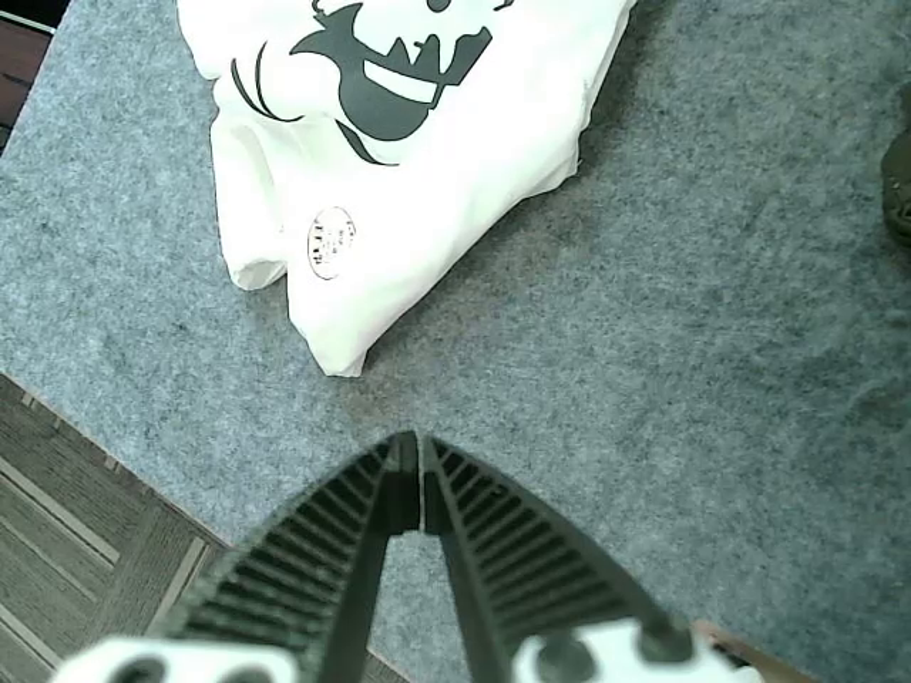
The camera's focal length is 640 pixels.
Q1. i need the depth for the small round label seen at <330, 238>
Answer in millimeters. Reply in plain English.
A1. The small round label seen at <330, 238> has a depth from the camera of 225 mm.

